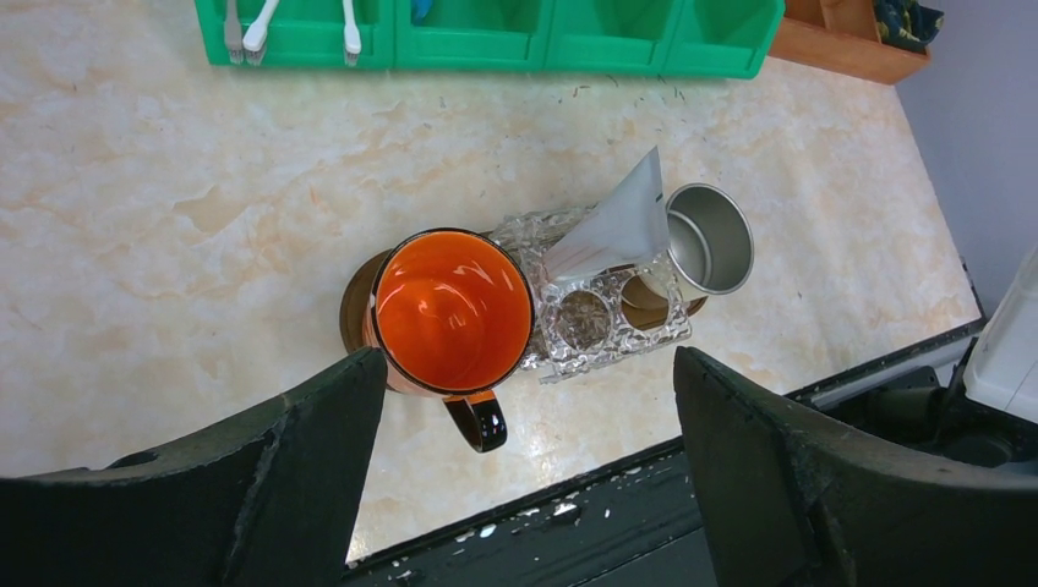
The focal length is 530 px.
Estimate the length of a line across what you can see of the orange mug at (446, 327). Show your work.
Physical span ~ 9.0 cm
Opposite edges: (430, 397), (470, 233)
Apparent span = sqrt((470 - 430)**2 + (397 - 233)**2) = 169 px
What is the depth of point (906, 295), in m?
0.590
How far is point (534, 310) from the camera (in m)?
0.293
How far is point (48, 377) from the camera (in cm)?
29.6
